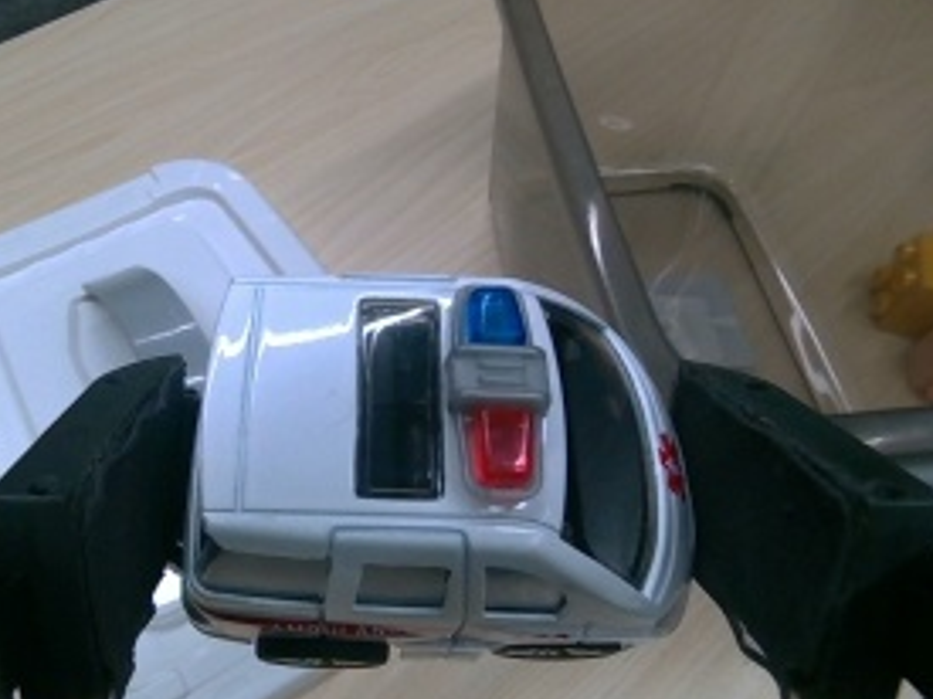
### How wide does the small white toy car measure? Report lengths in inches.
2.2

